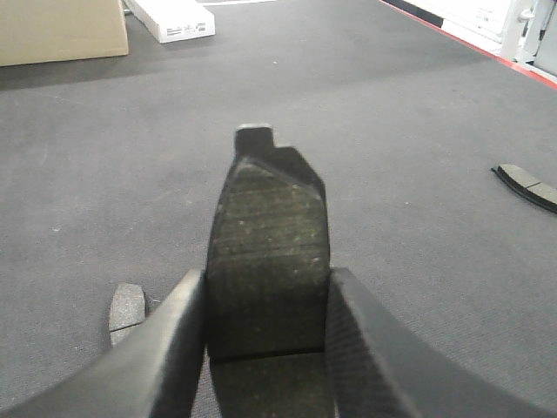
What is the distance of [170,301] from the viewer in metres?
0.105

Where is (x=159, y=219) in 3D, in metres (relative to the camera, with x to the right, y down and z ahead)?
(-0.133, 0.036, 0.530)

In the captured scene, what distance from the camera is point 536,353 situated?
39.2 cm

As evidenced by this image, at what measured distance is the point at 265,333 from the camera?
0.395 ft

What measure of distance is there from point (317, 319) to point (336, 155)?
1.768ft

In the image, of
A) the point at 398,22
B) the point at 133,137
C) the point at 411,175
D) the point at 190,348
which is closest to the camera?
the point at 190,348

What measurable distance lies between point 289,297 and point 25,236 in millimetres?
485

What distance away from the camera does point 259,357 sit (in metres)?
0.123

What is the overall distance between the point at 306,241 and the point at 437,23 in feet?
4.032

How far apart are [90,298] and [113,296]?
0.103 feet

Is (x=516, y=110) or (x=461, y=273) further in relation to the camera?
(x=516, y=110)

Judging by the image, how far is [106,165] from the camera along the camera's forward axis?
2.039 ft

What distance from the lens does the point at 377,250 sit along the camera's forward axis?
491 mm

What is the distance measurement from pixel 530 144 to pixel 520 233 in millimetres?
225

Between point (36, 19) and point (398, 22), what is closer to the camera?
point (36, 19)

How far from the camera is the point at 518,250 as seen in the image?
19.34 inches

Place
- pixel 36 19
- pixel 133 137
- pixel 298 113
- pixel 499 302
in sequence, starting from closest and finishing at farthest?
pixel 499 302 → pixel 133 137 → pixel 298 113 → pixel 36 19

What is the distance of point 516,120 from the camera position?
0.729m

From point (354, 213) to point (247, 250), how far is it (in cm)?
43.8

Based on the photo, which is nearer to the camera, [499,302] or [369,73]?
[499,302]

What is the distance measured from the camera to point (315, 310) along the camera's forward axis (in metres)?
0.119

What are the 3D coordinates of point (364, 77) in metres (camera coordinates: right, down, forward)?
(0.197, -0.231, 0.874)

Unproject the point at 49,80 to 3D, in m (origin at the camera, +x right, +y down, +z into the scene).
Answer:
(-0.431, -0.218, 0.854)
